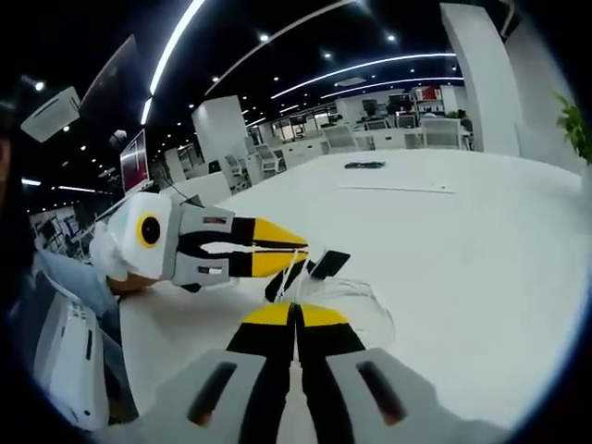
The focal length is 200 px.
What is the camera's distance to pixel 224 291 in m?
0.21

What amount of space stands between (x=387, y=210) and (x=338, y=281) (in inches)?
8.04

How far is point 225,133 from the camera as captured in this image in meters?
4.43

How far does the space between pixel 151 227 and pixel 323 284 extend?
17.5 cm

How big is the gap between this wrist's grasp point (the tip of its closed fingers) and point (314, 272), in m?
0.09

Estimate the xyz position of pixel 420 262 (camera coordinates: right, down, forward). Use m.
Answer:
(0.141, 0.047, 0.185)

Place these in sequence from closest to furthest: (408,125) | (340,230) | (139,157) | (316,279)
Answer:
(316,279) → (340,230) → (139,157) → (408,125)

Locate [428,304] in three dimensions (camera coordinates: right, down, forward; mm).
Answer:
(118, 75, 132)

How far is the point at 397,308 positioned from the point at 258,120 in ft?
20.64

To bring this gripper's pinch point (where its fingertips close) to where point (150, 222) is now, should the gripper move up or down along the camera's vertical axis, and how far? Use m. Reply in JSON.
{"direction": "up", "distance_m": 0.054}

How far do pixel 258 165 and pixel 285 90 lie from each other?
2915 millimetres

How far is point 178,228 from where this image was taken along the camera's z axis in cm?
15.4

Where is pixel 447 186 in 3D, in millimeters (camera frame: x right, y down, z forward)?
(372, -84, 368)

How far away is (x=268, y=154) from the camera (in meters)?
3.54

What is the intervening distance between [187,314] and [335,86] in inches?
246.01

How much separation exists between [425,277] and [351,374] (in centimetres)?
16.4

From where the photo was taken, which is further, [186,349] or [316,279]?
[316,279]

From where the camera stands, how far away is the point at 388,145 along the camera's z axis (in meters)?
2.19

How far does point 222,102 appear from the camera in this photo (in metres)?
4.26

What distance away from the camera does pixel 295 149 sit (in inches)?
123.61

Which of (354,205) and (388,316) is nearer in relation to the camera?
(388,316)

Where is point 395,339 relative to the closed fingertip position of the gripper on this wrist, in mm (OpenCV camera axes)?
(65, 36, -12)

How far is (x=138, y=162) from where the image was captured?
64.4 cm

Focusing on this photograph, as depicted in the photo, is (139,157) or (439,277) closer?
(439,277)

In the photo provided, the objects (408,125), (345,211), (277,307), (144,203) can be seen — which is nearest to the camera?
(277,307)

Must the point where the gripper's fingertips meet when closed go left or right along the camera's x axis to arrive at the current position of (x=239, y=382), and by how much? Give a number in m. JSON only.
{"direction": "left", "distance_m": 0.029}

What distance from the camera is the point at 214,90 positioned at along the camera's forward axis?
376.5cm
